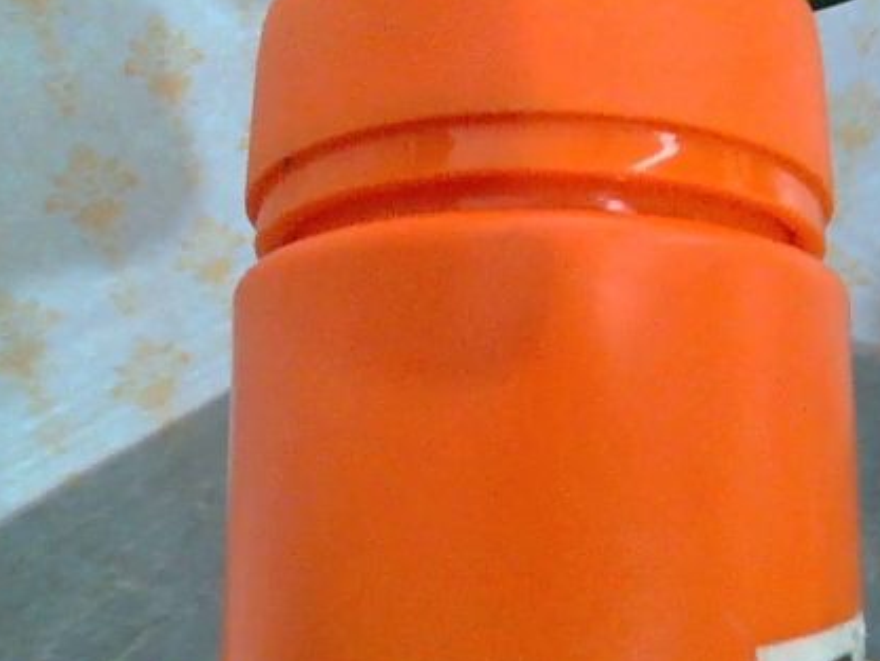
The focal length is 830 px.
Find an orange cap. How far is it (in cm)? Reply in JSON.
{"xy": [591, 7], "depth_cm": 5.3}
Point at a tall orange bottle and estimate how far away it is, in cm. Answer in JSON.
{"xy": [545, 609], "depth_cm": 4.9}
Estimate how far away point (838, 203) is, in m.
0.637
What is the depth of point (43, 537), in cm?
46.5
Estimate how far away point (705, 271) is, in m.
0.052
